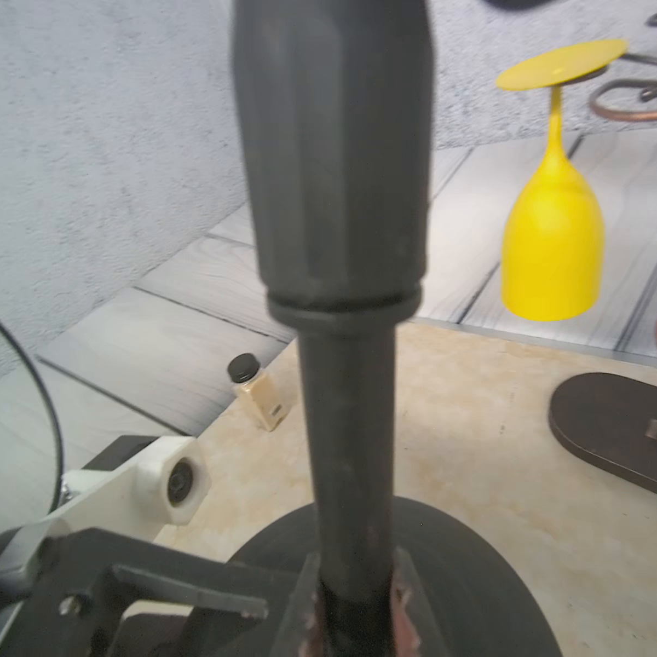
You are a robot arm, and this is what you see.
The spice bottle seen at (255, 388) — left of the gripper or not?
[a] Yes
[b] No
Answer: a
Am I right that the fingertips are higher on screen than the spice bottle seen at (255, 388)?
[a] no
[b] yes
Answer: a
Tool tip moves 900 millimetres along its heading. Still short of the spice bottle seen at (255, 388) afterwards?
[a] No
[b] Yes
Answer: a
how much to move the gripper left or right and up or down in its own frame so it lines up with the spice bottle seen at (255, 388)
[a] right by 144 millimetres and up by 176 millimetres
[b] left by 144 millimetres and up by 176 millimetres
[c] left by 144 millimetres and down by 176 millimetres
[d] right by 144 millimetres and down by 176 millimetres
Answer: c
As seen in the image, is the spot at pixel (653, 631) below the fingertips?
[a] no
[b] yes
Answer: b
